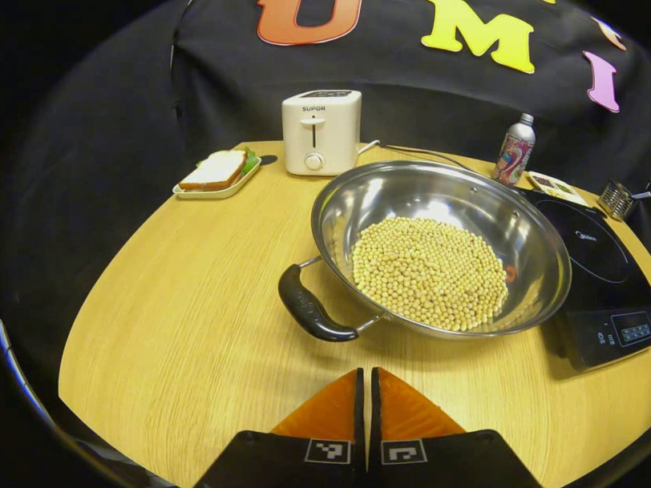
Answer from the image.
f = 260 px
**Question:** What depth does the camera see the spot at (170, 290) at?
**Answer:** 25.9 cm

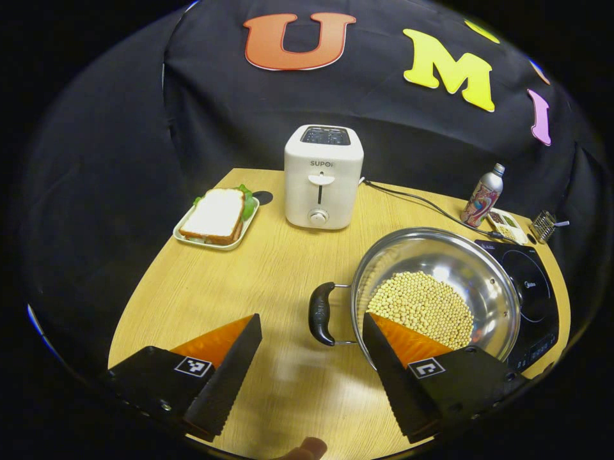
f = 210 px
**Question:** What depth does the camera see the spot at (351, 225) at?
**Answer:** 37.3 cm

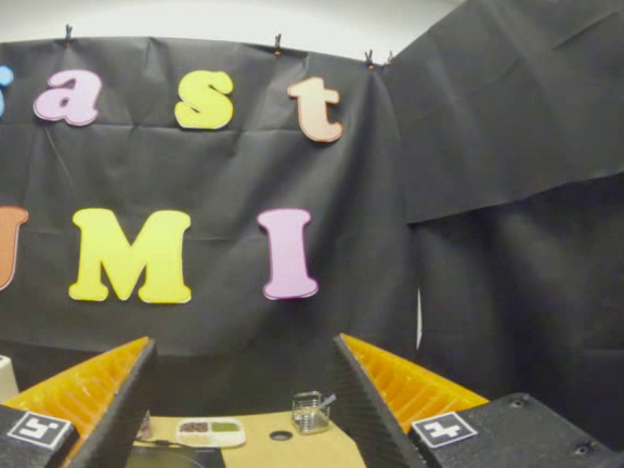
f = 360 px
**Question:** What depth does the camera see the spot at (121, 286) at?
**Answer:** 81.4 cm

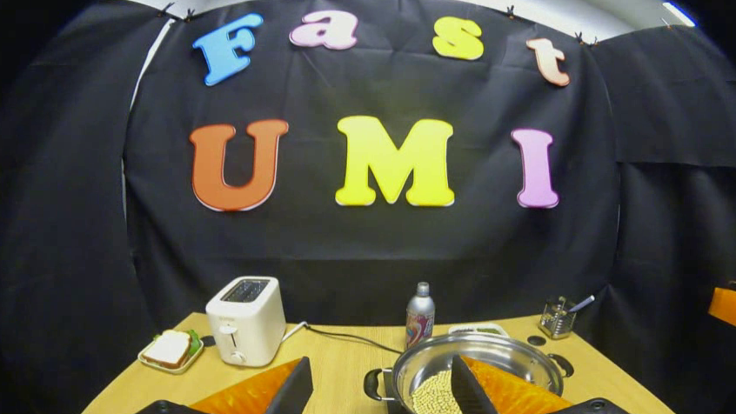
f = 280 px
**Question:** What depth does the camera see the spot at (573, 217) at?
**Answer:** 79.1 cm

